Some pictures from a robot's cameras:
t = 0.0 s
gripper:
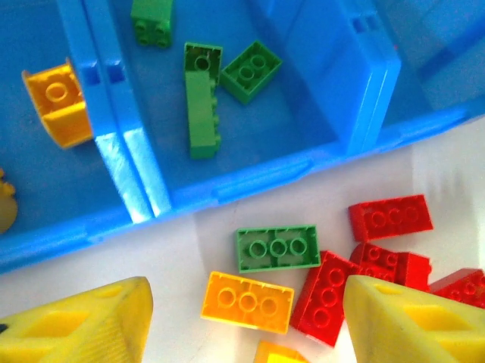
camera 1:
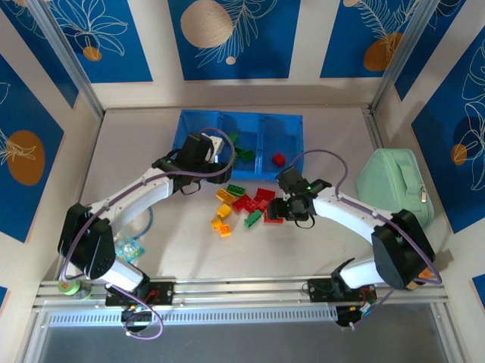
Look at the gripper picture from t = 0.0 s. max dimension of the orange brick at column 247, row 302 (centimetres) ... 6.4
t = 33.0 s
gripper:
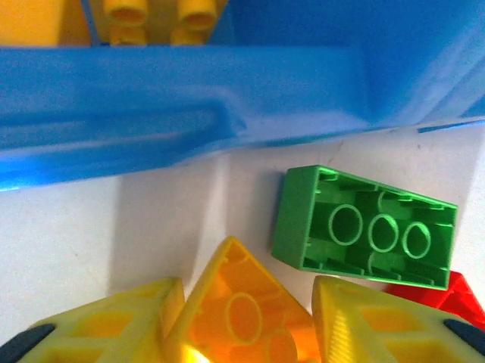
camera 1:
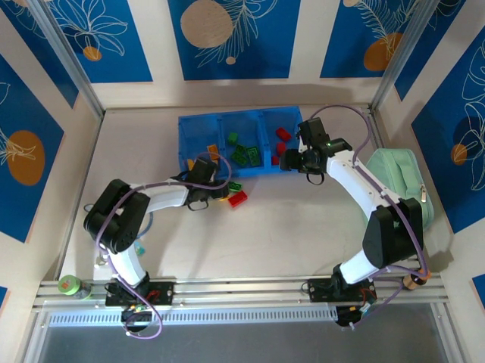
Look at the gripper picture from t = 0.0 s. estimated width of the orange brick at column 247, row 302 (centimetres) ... 3.3
